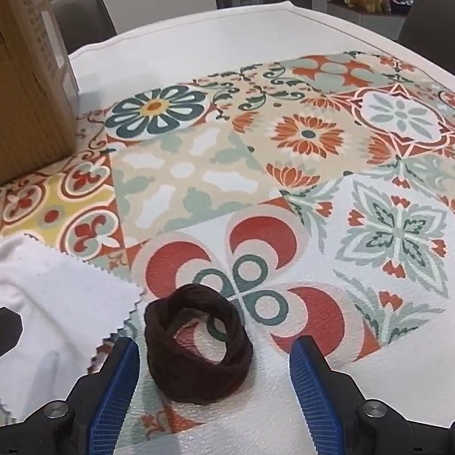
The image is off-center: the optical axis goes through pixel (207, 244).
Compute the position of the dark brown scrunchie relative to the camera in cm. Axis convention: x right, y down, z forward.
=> (-1.2, 4.5, 12.2)
